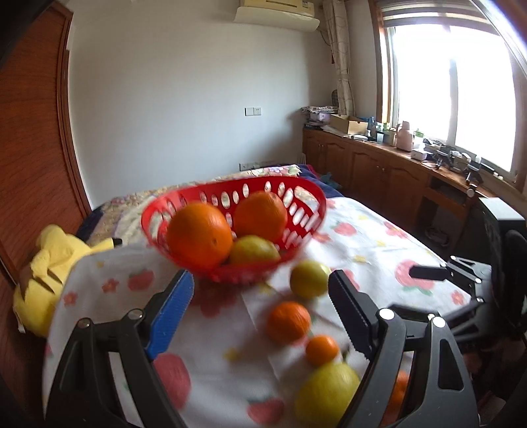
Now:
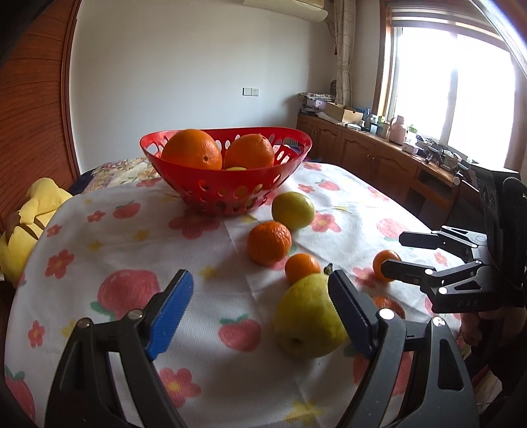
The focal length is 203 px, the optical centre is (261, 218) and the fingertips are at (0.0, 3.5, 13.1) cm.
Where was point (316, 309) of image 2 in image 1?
[332, 409]
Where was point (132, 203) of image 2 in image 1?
[145, 271]
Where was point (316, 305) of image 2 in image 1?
[332, 405]
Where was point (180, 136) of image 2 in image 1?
[184, 219]
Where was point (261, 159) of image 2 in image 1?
[273, 222]
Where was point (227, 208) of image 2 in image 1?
[242, 283]
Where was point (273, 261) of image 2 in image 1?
[293, 340]
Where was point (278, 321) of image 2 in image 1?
[299, 407]
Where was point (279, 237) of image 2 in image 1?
[297, 324]
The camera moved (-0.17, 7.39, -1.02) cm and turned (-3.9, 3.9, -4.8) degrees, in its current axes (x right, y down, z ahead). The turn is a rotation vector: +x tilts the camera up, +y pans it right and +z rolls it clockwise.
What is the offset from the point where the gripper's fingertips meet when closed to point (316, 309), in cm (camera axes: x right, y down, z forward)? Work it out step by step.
Match in image 1: (332, 409)
Lens distortion: too large to triangulate
Estimated depth ≈ 11.3 cm
Right of the camera ≈ 3.4 cm
Down from the camera ≈ 5.6 cm
Offset = (right, down, depth) - fingertips = (3.4, 5.6, 11.3) - (0.0, 3.5, 13.1) = (3.4, 2.1, -1.8) cm
Between the fingers? maybe
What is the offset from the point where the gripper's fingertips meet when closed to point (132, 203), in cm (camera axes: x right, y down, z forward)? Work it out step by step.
Match in image 1: (145, 271)
Lens distortion: too large to triangulate
Estimated depth ≈ 28.5 cm
Right of the camera ≈ -21.4 cm
Down from the camera ≈ -2.5 cm
Offset = (right, down, depth) - fingertips = (-21.4, -2.5, 28.5) - (0.0, 3.5, 13.1) = (-21.4, -6.0, 15.4) cm
Between the fingers? no
